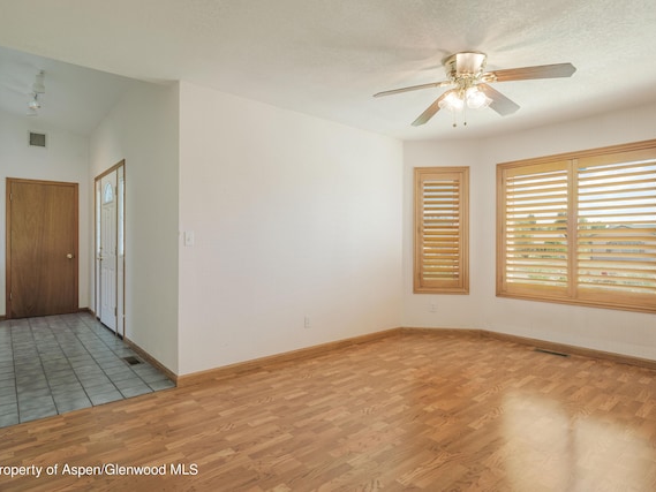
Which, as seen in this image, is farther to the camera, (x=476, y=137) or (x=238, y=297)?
(x=476, y=137)

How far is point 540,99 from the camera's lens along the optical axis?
3908 millimetres

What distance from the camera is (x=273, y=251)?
405 centimetres

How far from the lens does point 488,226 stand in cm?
533

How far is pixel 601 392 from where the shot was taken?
343cm

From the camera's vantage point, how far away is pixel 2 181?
5.71 meters

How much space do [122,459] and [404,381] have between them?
231cm

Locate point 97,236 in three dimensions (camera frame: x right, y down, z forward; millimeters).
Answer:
(-3635, -146, 6001)

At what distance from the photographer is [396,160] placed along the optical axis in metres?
5.40

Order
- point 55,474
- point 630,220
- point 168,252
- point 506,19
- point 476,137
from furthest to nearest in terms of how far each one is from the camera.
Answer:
point 476,137 → point 630,220 → point 168,252 → point 506,19 → point 55,474

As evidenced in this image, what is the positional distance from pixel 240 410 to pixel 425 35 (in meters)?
2.96

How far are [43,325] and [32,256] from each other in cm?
129

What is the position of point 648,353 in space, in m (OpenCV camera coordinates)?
(3.28, 1.10, 4.14)

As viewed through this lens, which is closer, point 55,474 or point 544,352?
point 55,474

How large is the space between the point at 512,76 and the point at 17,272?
277 inches

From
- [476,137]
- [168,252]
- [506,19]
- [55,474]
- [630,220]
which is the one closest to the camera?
[55,474]

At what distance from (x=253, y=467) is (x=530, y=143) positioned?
15.6 ft

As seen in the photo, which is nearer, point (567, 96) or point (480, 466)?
point (480, 466)

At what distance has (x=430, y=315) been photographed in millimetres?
5437

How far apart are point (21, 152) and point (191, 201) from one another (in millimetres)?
4447

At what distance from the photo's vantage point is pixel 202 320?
138 inches

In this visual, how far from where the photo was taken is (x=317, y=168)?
4.45m

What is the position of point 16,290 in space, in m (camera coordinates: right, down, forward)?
(-4.83, 0.70, 5.86)
